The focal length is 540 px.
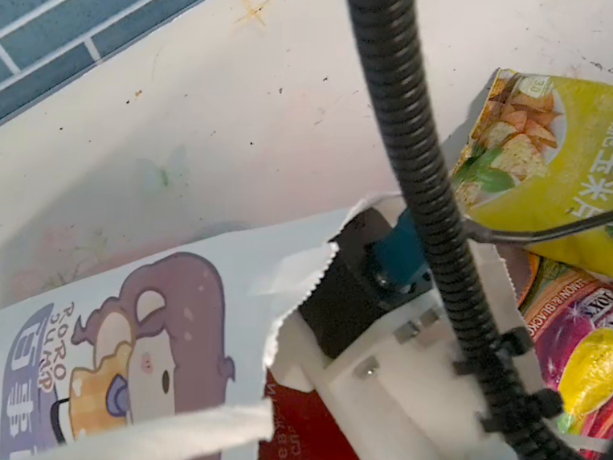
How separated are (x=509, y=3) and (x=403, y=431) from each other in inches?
15.07

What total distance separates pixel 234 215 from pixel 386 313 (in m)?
0.26

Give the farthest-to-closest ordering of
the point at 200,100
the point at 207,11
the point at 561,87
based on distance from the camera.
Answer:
the point at 207,11, the point at 200,100, the point at 561,87

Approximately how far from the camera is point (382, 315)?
14.3 cm

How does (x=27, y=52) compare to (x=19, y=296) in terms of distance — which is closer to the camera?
(x=19, y=296)

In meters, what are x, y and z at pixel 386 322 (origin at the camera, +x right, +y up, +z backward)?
(0.020, -0.024, -0.143)

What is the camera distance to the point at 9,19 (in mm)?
397

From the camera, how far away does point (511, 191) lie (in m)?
0.35

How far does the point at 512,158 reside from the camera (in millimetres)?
363

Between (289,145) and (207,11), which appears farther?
(207,11)

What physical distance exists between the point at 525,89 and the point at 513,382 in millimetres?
304

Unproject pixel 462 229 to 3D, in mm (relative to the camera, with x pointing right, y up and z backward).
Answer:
(34, -1, -129)

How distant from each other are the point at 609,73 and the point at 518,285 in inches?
6.72

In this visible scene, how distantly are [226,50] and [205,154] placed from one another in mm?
89

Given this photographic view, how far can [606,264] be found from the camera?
0.32 meters

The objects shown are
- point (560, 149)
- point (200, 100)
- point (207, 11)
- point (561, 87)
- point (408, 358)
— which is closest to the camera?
point (408, 358)

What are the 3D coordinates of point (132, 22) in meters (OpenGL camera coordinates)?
(-0.154, 0.164, -0.467)

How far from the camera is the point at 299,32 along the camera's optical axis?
17.58 inches

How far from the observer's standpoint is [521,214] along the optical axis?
34.5 cm

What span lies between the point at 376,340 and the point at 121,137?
0.34 metres

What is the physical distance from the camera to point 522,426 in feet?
0.45

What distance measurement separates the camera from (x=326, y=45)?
44.1 centimetres

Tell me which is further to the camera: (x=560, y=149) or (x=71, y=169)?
(x=71, y=169)
